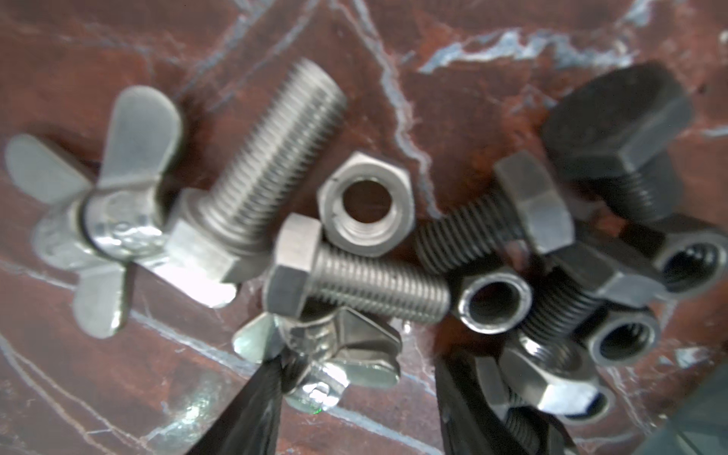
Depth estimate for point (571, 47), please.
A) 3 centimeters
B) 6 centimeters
B
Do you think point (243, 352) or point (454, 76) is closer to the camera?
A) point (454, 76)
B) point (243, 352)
A
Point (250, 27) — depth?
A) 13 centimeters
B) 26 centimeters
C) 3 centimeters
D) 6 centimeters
D
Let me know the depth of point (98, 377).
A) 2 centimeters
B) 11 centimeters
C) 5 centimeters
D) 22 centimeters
B
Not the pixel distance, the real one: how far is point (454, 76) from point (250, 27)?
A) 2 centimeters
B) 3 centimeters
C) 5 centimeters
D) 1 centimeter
C
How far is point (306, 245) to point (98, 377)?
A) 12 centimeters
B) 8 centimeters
A
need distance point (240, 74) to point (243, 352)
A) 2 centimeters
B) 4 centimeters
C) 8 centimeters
C
